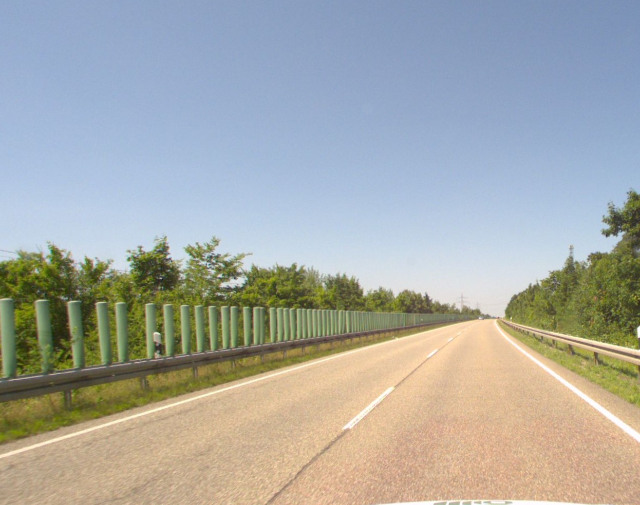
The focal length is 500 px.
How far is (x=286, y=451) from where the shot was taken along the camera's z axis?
5826 mm

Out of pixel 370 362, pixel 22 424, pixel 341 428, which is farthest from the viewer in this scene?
pixel 370 362

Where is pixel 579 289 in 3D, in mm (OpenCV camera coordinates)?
(15964, 2040, 28084)

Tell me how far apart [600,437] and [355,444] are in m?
2.96

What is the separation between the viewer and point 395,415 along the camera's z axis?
7.24 metres

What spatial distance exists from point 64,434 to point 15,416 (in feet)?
5.11

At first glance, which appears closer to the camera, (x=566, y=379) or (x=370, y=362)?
(x=566, y=379)

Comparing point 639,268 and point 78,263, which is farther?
point 78,263

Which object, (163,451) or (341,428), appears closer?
(163,451)

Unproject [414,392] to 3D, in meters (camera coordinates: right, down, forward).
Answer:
(1.81, 2.68, 9.41)

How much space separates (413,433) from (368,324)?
26.8 meters

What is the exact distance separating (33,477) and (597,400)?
7574mm

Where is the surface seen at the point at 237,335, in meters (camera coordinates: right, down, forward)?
(-2.28, 2.49, 15.98)

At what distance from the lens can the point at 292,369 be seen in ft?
50.3

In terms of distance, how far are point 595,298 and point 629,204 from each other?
5042 millimetres

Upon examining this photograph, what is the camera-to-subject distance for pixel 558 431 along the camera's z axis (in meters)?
5.51

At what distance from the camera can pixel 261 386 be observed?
11860 mm

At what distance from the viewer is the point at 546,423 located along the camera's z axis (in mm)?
6042

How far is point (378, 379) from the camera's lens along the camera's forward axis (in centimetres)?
1207

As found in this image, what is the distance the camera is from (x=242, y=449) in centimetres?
610

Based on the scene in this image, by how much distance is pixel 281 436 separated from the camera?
657 cm

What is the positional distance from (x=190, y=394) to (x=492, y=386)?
20.4 feet

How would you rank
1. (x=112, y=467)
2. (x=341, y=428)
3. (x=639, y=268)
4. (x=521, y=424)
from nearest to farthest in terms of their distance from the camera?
(x=112, y=467) < (x=521, y=424) < (x=341, y=428) < (x=639, y=268)
